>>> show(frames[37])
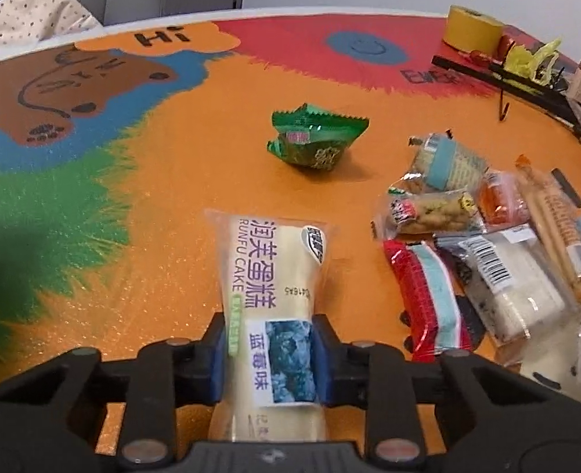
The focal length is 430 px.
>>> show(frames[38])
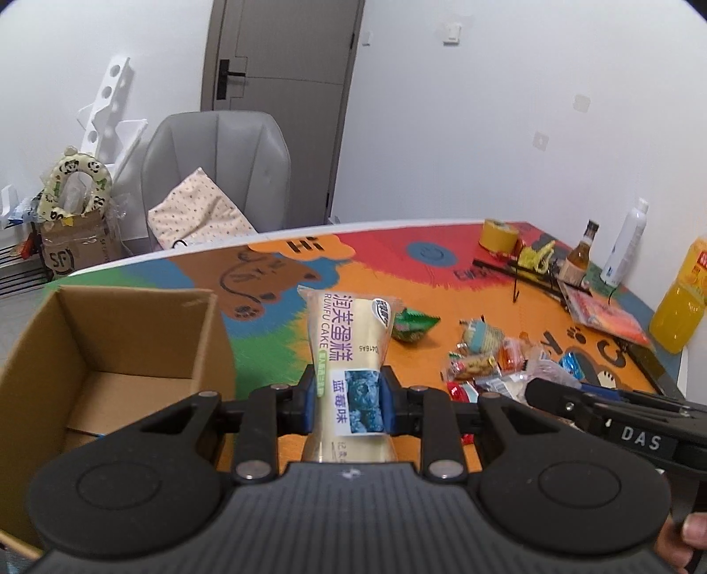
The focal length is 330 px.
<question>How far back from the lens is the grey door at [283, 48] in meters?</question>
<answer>1.426</answer>
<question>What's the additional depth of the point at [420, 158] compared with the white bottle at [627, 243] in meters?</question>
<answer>0.782</answer>
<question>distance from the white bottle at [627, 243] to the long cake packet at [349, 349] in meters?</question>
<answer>0.800</answer>
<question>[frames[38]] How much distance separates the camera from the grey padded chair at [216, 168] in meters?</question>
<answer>0.933</answer>
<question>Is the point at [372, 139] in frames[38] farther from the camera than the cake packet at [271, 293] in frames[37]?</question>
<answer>yes</answer>
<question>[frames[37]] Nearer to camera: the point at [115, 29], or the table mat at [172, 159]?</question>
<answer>table mat at [172, 159]</answer>
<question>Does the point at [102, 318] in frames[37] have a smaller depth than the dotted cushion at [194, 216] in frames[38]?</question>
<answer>yes</answer>
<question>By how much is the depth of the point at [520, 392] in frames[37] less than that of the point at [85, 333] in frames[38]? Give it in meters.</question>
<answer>0.140</answer>
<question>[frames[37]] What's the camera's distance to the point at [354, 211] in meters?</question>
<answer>0.253</answer>
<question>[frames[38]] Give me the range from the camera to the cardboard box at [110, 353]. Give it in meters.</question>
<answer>0.236</answer>
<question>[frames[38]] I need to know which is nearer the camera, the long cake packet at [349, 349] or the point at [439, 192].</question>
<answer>long cake packet at [349, 349]</answer>
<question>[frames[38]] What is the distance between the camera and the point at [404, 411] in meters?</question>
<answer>0.102</answer>
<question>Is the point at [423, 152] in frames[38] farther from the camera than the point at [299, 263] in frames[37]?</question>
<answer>yes</answer>
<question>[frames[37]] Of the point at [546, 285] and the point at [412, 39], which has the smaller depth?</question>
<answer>point at [546, 285]</answer>
